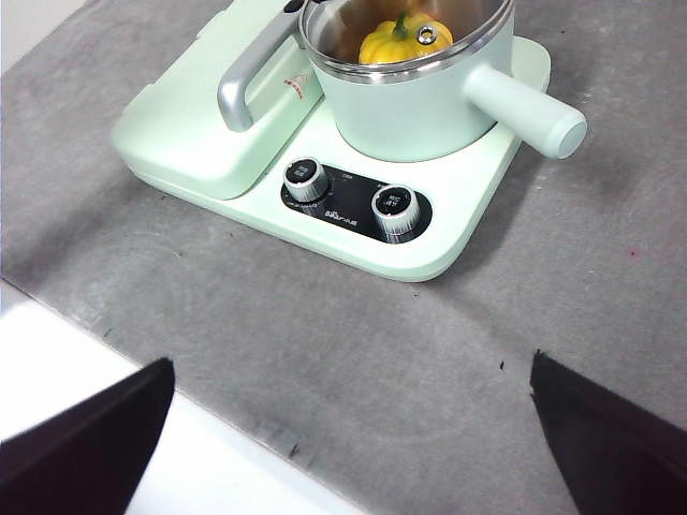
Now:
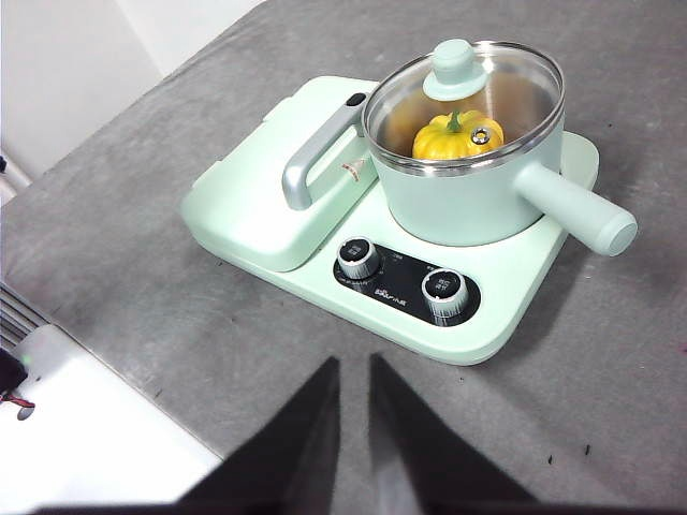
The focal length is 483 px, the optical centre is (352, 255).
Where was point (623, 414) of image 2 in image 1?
[571, 318]
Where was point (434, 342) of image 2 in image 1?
[387, 261]
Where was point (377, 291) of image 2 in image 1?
[327, 213]
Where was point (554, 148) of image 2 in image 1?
[503, 49]
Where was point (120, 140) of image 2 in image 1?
[44, 70]
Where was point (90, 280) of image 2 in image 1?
[24, 223]
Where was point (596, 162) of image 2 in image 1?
[548, 67]
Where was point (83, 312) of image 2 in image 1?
[20, 256]
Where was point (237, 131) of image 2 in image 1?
[172, 54]
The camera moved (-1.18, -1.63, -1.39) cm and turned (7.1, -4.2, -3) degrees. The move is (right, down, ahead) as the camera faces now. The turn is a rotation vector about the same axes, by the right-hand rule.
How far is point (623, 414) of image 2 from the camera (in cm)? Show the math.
Match in image 1: (571, 318)
Lens distortion: small
Corrected for the turn = (571, 318) rotated by (-7.1, 4.2, 3) degrees = (616, 397)
Parallax in y = 397 - 414 = -17 px
Pixels from centre = 397 - 255 = 142 px
Depth = (focal length * move down - pixels from centre * move ahead) / parallax = (483 * (-1.63) - 142 * (-1.39)) / (-17) = (-787.29 - (-197.38)) / (-17) = -589.91 / (-17) = 34.7 cm
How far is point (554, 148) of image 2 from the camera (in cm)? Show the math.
Match in image 1: (503, 49)
Lens distortion: small
Corrected for the turn = (503, 49) rotated by (-7.1, 4.2, 3) degrees = (544, 121)
Parallax in y = 121 - 148 = -27 px
Pixels from centre = 121 - 255 = -134 px
Depth = (focal length * move down - pixels from centre * move ahead) / parallax = (483 * (-1.63) - (-134) * (-1.39)) / (-27) = (-787.29 - 186.26) / (-27) = -973.55 / (-27) = 36.1 cm
